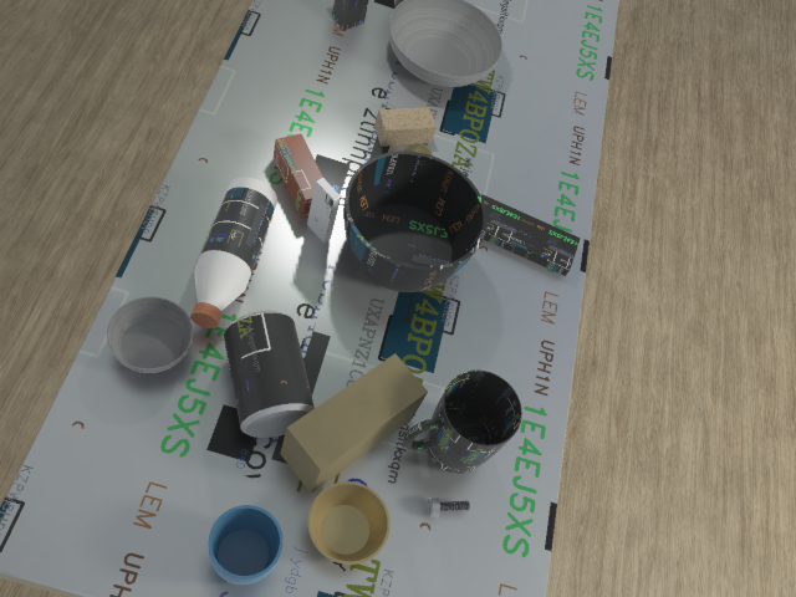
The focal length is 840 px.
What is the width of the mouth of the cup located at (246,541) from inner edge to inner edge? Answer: 6 centimetres.
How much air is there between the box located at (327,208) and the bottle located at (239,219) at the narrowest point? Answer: 4 centimetres.
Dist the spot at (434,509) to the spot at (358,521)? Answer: 8 centimetres.
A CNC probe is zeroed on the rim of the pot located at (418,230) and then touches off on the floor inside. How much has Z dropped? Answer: 7 centimetres.
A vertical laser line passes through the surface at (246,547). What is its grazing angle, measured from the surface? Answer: 90°.
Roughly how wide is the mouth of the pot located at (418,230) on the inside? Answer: 15 centimetres.
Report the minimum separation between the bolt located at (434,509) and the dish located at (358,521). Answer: 5 centimetres.
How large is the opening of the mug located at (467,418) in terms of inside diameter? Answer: 8 centimetres.
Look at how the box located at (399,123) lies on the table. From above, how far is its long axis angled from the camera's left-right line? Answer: 15°.
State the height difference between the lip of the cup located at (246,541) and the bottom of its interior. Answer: 5 centimetres.
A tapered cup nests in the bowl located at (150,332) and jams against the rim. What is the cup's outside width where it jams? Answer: 8 centimetres.
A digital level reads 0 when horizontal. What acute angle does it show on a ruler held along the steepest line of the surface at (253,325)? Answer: 17°.
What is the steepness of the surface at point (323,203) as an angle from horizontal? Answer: 90°.
